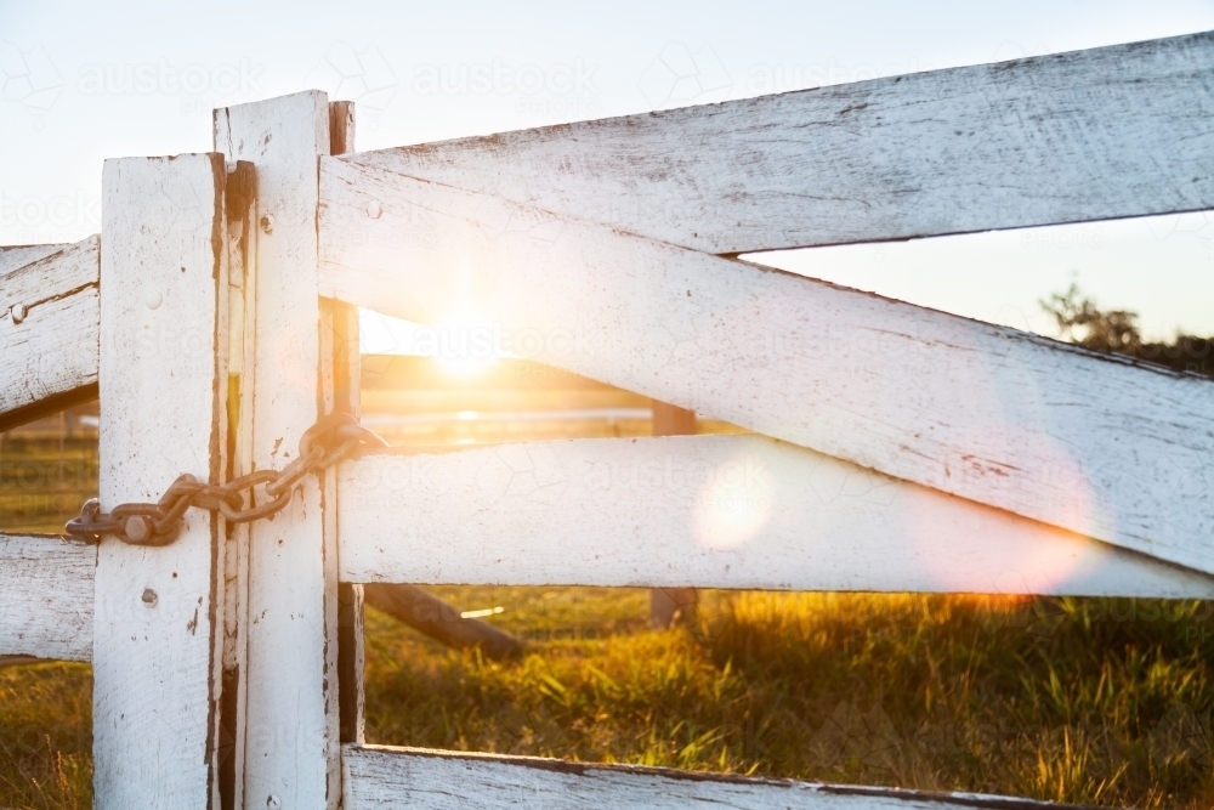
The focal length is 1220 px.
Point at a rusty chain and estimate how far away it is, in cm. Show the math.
Position in the image: (228, 493)
Endpoints: (75, 537), (379, 437)
Apparent span = √((379 − 75)² + (537 − 437)²) = 320 px
Real span ≈ 29.0 cm
Distance = focal length × real span / apparent span = 1220 × 29.0 / 320 = 110.6 cm
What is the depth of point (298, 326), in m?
1.143
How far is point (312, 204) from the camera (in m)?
1.145
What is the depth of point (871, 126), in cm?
100.2
